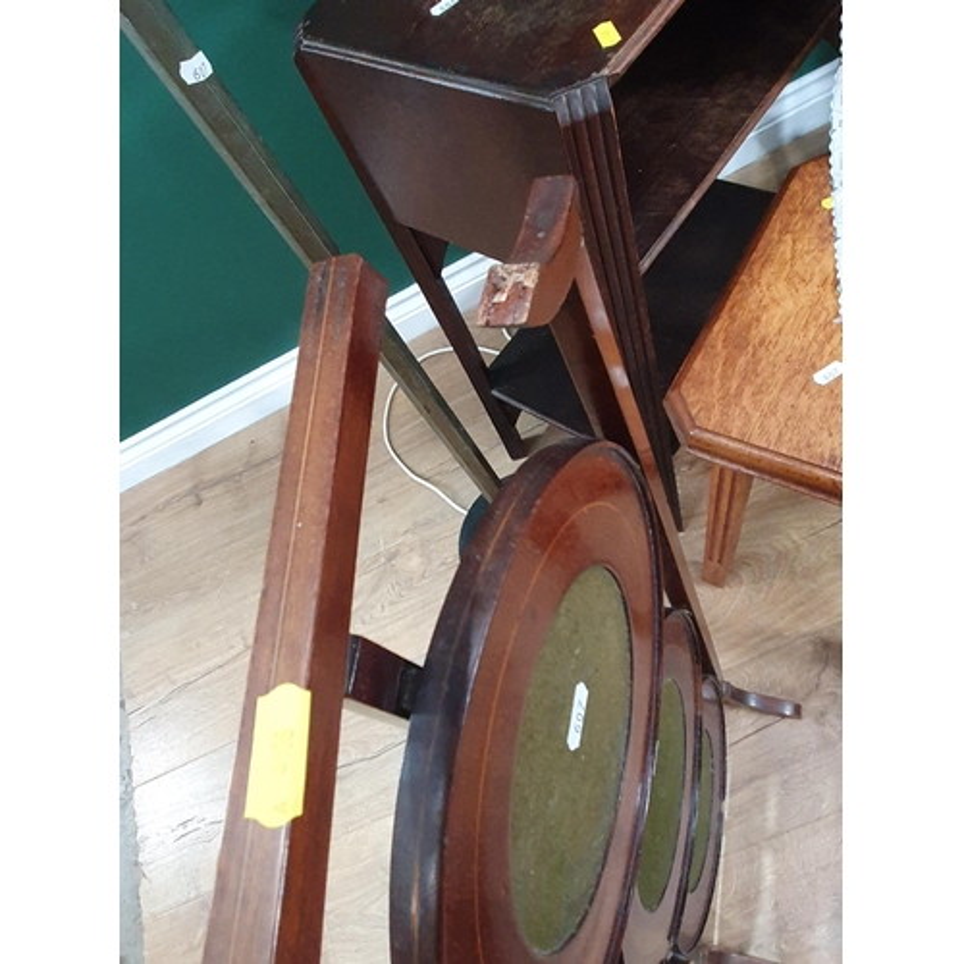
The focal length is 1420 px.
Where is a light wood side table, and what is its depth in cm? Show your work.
Position in the image: (770, 369)
Endpoints: (720, 585), (812, 160)
Size in pixels = sqrt((812 - 720)^2 + (585 - 160)^2) = 435 px
Physical size: about 48.9 cm
Distance from the camera = focal length * physical size / size in pixels = 1420 * 48.9 / 435 = 159.6 cm
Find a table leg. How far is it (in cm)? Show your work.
Position in the image: (723, 521)
Endpoints: (714, 585), (733, 469)
Size in pixels = sqrt((733 - 714)^2 + (585 - 469)^2) = 118 px
Physical size: about 15.3 cm
Distance from the camera = focal length * physical size / size in pixels = 1420 * 15.3 / 118 = 184.1 cm
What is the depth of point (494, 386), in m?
2.023
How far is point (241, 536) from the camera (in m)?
2.288
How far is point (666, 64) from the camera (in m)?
1.854
